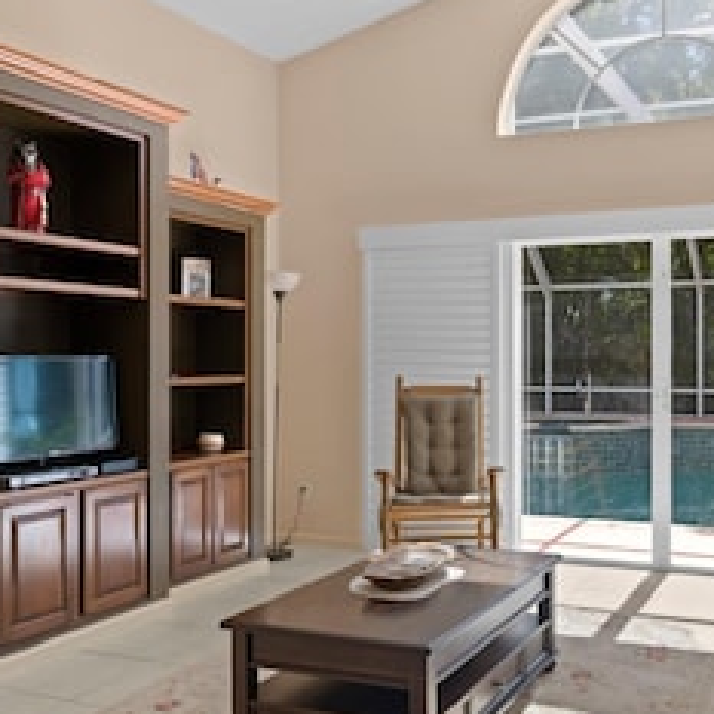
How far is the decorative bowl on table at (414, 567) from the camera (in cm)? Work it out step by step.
Edge pixels: (360, 575), (455, 561)
Real size ≈ 33.6 cm
Size in pixels = √((455 − 360)² + (575 − 561)²) = 96 px
Focal length ≈ 930 px
Distance from the camera = focal length × real size ÷ size in pixels = 930 × 33.6 ÷ 96 = 325.5 cm
